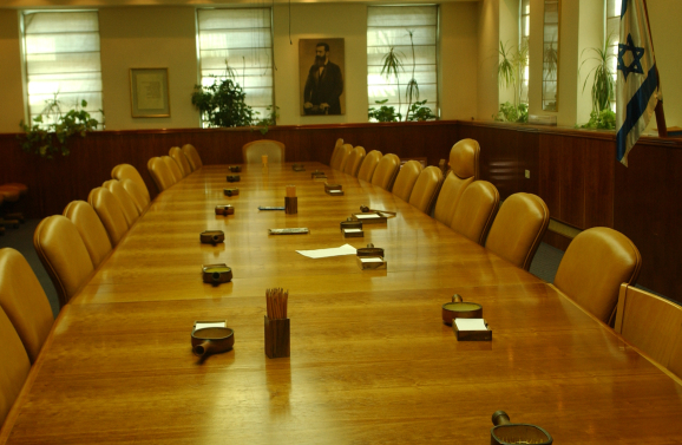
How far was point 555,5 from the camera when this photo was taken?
7.69 m

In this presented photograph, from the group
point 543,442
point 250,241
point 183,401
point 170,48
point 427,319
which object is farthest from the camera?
point 170,48

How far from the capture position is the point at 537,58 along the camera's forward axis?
8198 millimetres

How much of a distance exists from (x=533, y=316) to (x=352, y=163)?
5395 millimetres

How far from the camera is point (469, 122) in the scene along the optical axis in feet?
31.6

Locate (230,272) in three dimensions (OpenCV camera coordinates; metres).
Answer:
(-0.37, 0.17, 2.49)

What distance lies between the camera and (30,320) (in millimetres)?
2114

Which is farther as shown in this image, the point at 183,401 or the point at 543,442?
the point at 183,401

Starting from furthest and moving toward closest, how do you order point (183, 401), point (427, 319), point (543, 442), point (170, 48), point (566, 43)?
point (170, 48)
point (566, 43)
point (427, 319)
point (183, 401)
point (543, 442)

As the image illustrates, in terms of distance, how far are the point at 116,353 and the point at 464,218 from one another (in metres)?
2.22

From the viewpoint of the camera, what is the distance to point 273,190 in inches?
212

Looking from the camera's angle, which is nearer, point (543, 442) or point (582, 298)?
point (543, 442)

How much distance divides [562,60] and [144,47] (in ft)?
17.6

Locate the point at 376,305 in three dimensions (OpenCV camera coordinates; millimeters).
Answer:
(105, 241, 2178)

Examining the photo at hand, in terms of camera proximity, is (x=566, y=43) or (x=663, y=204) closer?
(x=663, y=204)

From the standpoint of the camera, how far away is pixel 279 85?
1009 cm

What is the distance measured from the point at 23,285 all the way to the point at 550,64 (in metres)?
6.81

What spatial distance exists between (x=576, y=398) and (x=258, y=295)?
1093 millimetres

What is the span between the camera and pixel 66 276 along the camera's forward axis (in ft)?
8.57

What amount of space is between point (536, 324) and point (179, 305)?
103cm

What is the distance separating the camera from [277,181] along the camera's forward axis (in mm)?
6121

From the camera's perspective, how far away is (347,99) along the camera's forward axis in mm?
10156

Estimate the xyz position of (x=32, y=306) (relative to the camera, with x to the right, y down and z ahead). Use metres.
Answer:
(-0.92, 0.25, 2.18)
